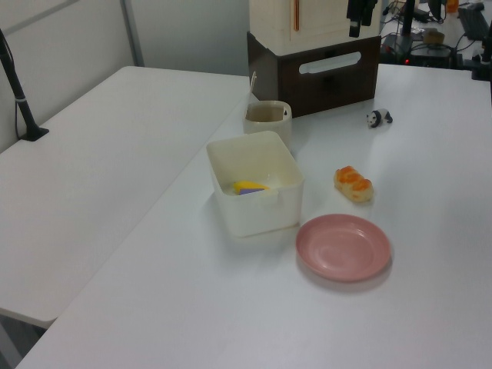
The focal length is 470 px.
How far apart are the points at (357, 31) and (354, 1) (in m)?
0.066
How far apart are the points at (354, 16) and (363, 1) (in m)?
0.047
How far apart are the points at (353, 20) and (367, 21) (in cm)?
11.1
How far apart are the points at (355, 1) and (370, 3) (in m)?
0.105
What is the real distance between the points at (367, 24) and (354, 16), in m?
0.125
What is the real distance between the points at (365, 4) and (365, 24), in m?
0.105
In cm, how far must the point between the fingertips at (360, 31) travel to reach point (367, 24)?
4.4
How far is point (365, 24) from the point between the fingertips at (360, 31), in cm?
4.4
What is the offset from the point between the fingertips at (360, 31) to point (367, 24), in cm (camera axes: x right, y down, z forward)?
2.5, -2.3, 2.7
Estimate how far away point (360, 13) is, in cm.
101.5
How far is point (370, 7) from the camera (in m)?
1.088
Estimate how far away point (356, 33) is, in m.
1.040
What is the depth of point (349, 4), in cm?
99.5
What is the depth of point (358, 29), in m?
1.035
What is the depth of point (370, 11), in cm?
109.3
